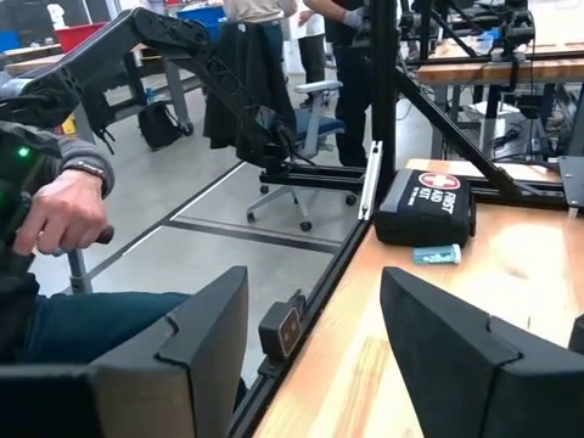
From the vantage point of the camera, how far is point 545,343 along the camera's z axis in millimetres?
65

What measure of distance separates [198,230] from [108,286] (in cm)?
63.3

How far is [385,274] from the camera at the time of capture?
0.344 ft

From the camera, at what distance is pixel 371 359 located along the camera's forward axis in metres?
0.441

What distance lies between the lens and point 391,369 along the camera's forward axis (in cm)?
42.7

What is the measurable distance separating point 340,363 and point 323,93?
1.805m

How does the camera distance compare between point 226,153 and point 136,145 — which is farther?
point 136,145

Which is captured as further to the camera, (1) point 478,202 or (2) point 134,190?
(2) point 134,190

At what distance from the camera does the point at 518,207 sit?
2.246 feet

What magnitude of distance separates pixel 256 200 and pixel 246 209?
177mm

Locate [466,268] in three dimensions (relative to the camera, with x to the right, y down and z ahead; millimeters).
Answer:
(245, 69, 560)

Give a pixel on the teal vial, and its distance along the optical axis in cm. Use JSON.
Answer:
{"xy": [437, 254], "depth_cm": 57.3}

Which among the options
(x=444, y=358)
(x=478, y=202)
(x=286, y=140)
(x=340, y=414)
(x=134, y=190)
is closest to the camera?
(x=444, y=358)

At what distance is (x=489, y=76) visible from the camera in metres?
1.730

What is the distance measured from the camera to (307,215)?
2436 mm

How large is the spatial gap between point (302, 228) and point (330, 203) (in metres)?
0.334

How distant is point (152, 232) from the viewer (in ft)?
8.233

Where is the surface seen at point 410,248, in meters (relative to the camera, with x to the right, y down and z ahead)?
(0.183, 0.046, 0.616)

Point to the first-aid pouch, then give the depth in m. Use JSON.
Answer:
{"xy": [425, 196], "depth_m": 0.621}
